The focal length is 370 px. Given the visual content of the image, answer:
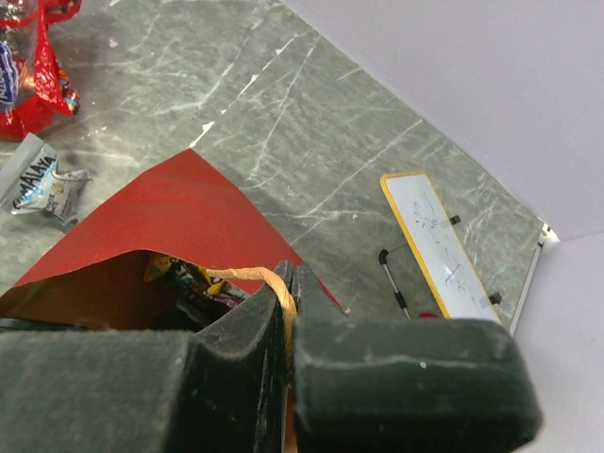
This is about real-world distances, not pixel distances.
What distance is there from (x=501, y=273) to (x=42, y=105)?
0.73 metres

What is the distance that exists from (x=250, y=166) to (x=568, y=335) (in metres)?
0.57

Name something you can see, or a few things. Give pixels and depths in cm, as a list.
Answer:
- small whiteboard [436,247]: 51.1 cm

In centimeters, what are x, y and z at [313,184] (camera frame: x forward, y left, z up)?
(58.3, -0.7, 6.2)

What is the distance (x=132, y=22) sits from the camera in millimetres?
549

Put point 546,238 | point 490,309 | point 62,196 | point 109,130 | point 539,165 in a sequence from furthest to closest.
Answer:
1. point 546,238
2. point 539,165
3. point 490,309
4. point 109,130
5. point 62,196

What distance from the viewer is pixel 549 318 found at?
642 mm

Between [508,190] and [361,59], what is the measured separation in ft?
1.25

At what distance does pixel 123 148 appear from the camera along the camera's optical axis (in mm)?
499

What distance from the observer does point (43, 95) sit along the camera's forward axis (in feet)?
1.32

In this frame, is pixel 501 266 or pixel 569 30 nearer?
pixel 569 30

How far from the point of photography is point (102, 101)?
505 millimetres

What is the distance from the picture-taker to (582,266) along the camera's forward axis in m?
0.66

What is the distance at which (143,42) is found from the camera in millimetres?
547

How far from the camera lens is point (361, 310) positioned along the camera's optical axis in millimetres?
558

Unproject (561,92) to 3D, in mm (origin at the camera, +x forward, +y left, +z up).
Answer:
(531, -365, 189)

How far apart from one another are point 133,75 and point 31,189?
0.22m

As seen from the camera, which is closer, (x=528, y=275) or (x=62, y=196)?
(x=62, y=196)
